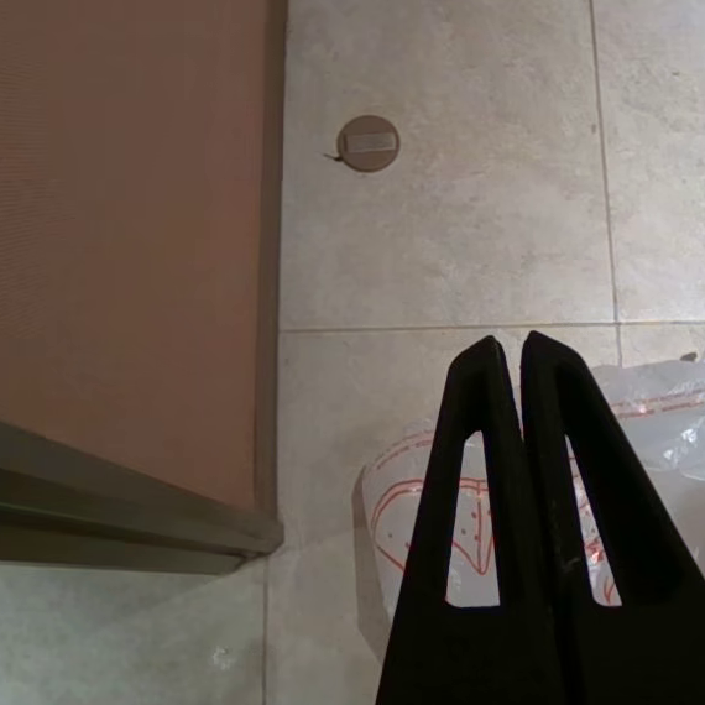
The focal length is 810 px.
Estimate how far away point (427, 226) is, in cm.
72.5
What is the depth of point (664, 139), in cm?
75.0
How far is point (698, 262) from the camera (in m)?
0.719
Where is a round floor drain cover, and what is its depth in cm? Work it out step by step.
Pixel: (367, 139)
Endpoints: (338, 143), (398, 143)
Size in pixels = 398 - 338 = 60 px
Physical size ≈ 5.6 cm
Depth = focal length × physical size / size in pixels = 810 × 5.6 / 60 = 75.6 cm
